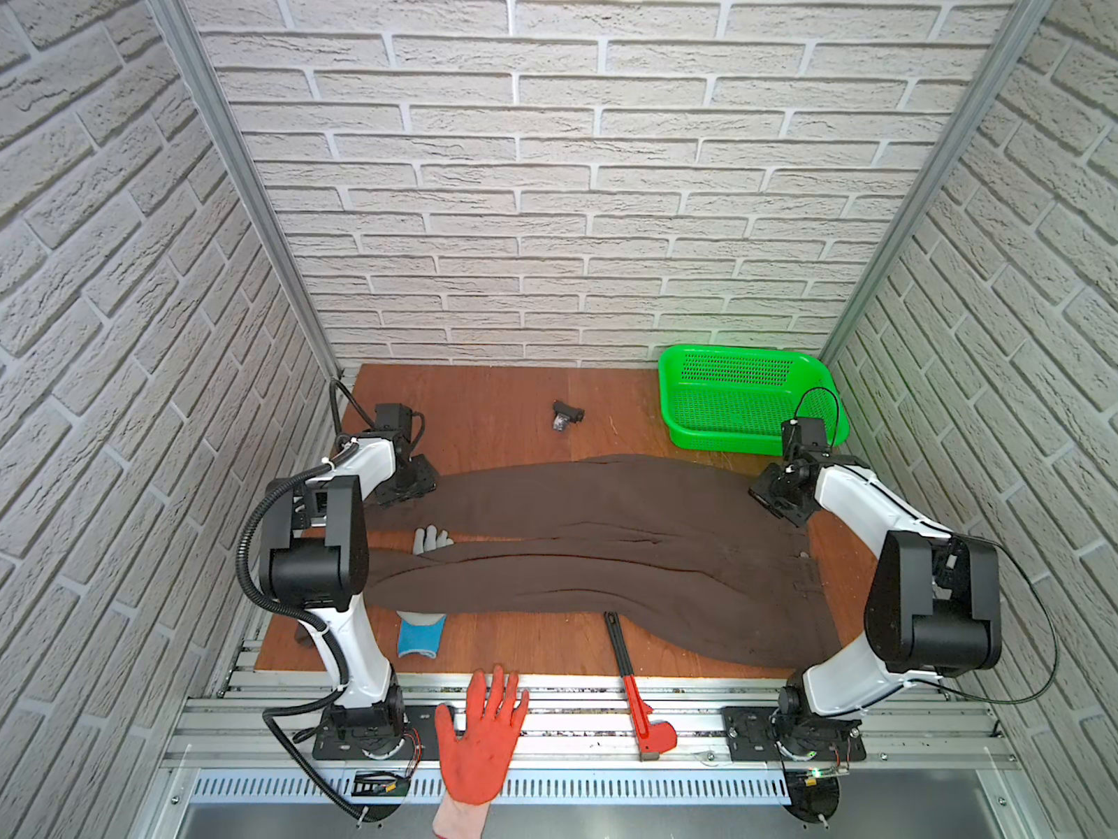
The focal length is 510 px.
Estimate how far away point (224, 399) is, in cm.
85.3
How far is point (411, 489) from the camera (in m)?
0.905
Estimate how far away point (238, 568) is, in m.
0.464
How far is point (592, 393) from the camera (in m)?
1.224
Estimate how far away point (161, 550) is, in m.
0.716
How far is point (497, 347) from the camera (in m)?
1.221
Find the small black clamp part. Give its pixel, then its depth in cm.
(563, 414), 114.1 cm
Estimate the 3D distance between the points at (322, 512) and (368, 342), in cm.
74.7
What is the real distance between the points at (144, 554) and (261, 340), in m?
0.441
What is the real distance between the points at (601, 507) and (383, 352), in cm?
65.7
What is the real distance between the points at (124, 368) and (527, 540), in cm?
65.3
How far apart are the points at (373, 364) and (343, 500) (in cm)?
79.5
